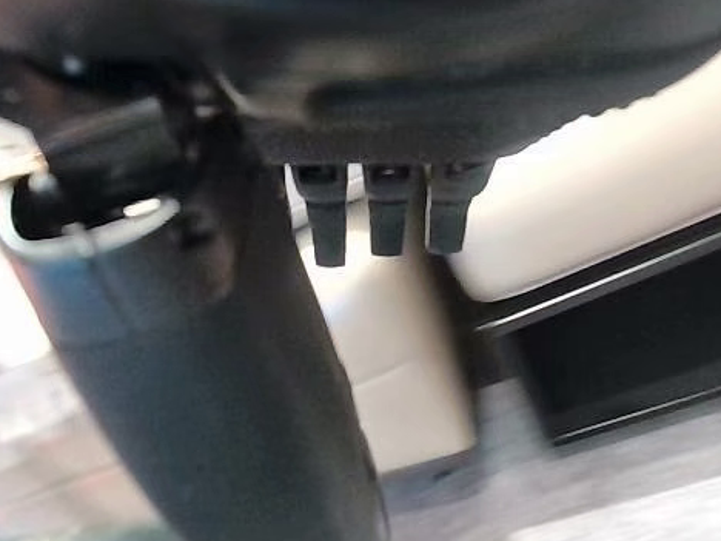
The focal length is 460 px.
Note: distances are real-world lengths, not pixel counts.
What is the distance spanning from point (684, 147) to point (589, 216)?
9.3 centimetres

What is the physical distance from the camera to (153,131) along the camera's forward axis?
5.2 centimetres

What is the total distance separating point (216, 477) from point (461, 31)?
0.066 meters

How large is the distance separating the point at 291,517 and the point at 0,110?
70mm

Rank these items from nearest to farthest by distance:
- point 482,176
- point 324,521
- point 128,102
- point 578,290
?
point 128,102 < point 324,521 < point 482,176 < point 578,290

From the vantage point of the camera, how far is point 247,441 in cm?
6.5

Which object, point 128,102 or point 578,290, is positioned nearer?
point 128,102

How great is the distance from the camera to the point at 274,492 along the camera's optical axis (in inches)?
2.78

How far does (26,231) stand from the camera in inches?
2.28

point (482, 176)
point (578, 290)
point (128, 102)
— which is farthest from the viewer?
point (578, 290)

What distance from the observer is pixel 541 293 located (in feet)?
1.644

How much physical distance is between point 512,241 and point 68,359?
0.471 meters

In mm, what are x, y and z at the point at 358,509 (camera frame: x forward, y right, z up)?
(85, 0, -45)

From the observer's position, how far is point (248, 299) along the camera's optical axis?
6.0cm

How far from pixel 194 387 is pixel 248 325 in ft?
0.035

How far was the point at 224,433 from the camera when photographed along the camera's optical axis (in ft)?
0.208

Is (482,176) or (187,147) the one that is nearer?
(187,147)

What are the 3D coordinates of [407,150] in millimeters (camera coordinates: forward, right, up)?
(67, 7, 17)

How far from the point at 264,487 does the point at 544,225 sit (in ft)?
1.497

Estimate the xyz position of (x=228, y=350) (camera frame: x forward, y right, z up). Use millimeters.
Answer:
(59, -17, -11)

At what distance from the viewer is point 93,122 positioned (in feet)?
0.174

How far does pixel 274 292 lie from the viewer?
6.4 centimetres

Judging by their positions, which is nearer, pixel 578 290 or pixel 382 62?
pixel 382 62
